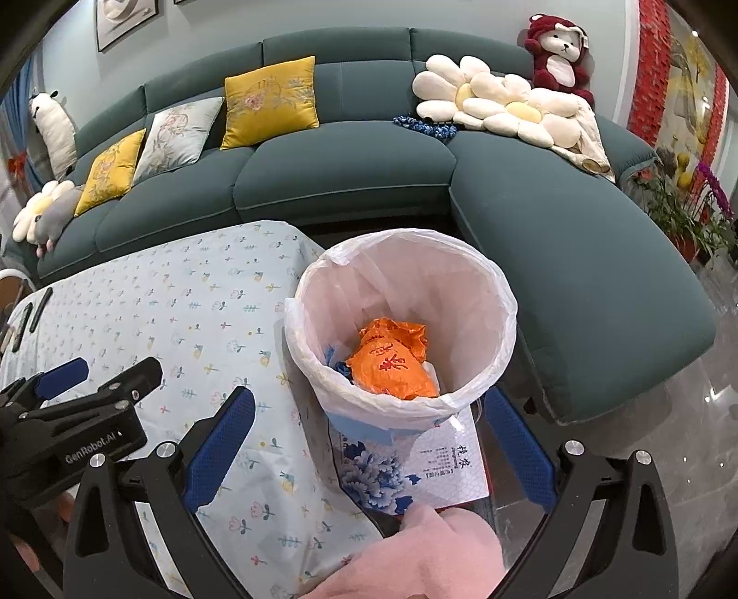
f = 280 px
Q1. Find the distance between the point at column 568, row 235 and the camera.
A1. Maybe 0.492 meters.

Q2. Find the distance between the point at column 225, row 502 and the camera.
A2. Maybe 0.197 meters.

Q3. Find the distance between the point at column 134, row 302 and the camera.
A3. Maybe 0.367 meters.

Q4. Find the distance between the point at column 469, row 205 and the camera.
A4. Maybe 0.678 meters.

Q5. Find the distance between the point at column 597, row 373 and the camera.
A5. Maybe 0.346 meters.

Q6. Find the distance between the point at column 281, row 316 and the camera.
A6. Maybe 0.334 meters.

